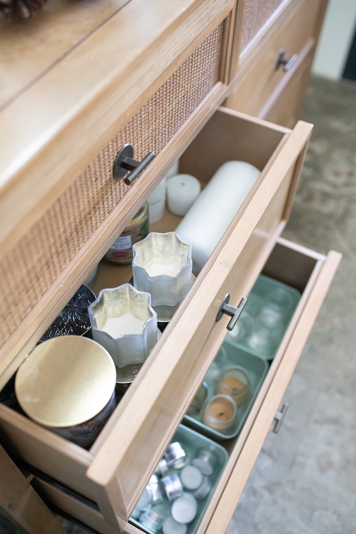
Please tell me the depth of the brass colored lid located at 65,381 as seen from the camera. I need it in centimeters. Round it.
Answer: About 64 centimeters from the camera.
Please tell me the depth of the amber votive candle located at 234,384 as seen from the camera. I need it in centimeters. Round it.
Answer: About 104 centimeters from the camera.
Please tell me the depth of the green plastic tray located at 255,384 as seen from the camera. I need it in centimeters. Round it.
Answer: About 104 centimeters from the camera.
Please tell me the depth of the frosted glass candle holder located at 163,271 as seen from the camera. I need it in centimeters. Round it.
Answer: About 77 centimeters from the camera.
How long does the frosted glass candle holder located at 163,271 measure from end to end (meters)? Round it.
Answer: I'd say 0.10 meters.
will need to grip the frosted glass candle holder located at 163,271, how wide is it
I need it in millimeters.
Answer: The frosted glass candle holder located at 163,271: about 64 millimeters.
